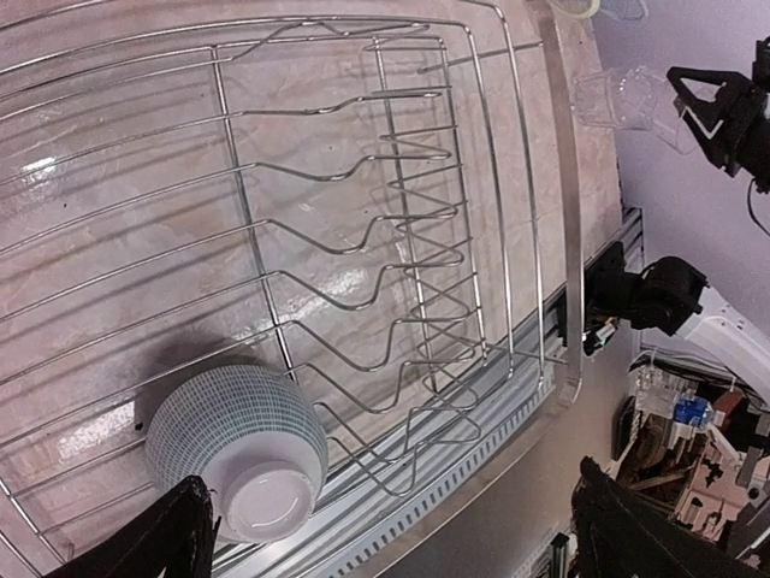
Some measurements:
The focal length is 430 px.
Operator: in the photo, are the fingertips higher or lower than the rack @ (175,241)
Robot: Lower
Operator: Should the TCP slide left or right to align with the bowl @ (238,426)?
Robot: Left
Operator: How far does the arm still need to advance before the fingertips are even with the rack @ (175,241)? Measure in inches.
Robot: 5.8 inches
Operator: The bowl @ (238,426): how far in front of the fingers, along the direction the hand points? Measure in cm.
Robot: 8.1 centimeters
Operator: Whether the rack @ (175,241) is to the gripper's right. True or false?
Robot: False
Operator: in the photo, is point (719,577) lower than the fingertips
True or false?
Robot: True
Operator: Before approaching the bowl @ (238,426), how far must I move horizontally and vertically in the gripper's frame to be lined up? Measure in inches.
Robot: Left 2.9 inches / down 2.3 inches
